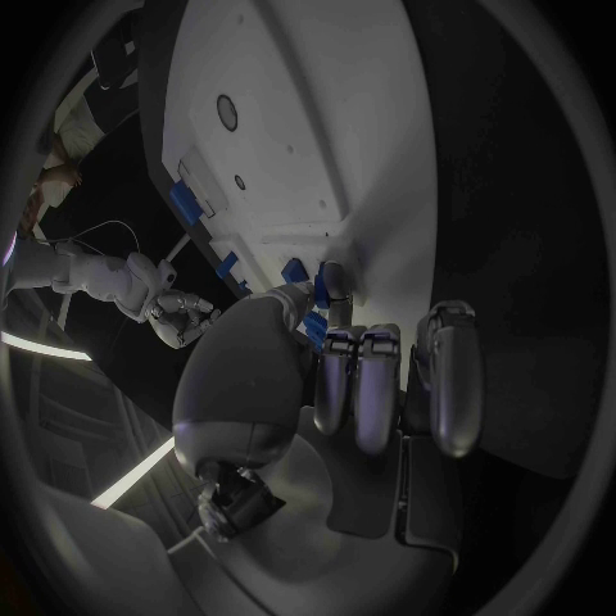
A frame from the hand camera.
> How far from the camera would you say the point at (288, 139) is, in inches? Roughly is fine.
Roughly 3 inches
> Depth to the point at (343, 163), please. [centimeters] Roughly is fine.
Roughly 8 centimeters
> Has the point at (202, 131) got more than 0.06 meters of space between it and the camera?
Yep
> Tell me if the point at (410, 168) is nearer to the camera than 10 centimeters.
Yep
